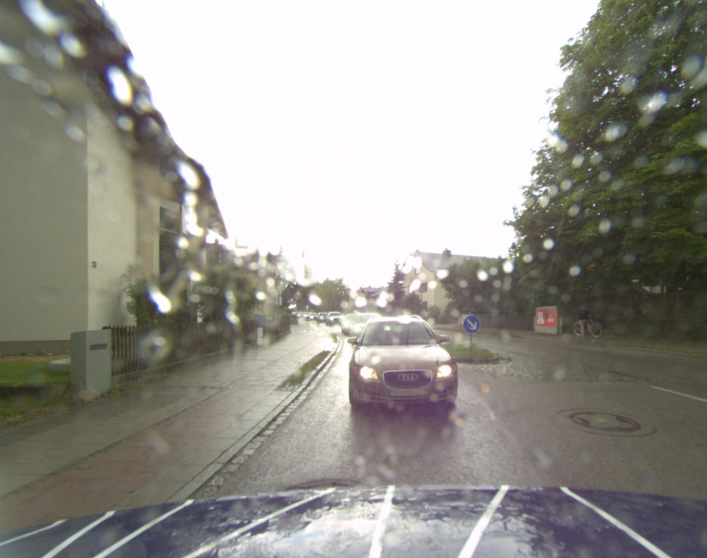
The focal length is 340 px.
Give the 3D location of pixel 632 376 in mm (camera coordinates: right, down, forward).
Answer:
(6554, 2240, 6904)

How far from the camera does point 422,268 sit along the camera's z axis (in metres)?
48.3

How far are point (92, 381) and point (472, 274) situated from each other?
988 inches

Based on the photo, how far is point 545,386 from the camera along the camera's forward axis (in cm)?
641

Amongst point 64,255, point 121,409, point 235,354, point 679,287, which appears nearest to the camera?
point 121,409

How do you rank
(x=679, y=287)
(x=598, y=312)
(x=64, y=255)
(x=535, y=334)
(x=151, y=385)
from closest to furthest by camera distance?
(x=151, y=385)
(x=64, y=255)
(x=679, y=287)
(x=598, y=312)
(x=535, y=334)

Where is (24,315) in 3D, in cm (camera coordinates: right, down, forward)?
(-812, 101, 945)

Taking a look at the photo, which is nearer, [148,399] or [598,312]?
[148,399]

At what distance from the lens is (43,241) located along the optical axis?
973cm

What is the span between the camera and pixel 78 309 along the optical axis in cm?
972

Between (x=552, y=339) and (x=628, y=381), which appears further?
(x=552, y=339)

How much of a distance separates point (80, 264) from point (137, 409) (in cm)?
587

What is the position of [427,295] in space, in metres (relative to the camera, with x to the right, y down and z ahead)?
(10.70, 2.42, 46.22)

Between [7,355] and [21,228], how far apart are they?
3.17 m

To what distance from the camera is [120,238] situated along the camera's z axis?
40.4 ft

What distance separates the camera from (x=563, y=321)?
17.3m

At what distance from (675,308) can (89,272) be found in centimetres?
1989

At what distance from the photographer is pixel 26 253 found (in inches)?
379

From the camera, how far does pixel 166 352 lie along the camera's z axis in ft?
26.2

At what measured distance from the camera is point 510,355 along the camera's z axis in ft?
36.3

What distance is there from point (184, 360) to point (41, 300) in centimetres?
410

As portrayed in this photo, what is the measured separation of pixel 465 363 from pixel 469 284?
60.4 feet

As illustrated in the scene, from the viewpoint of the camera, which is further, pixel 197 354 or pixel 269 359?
pixel 269 359
